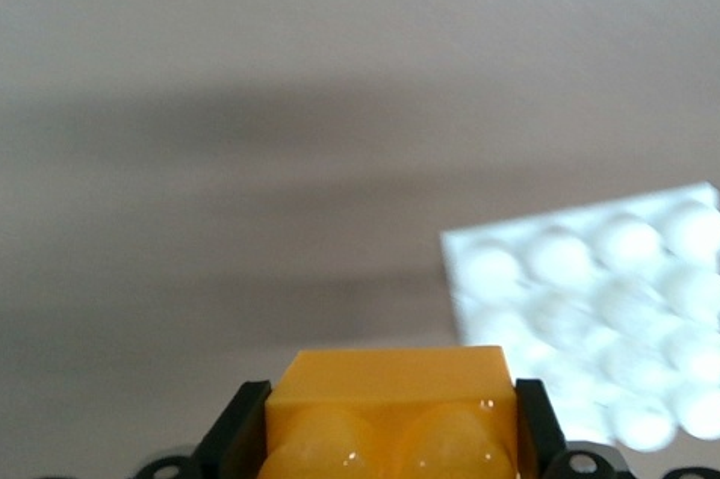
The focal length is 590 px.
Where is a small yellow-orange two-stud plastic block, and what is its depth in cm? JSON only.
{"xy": [404, 432], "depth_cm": 13.7}
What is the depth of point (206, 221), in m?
0.264
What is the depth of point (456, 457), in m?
0.125
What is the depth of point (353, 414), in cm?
13.8
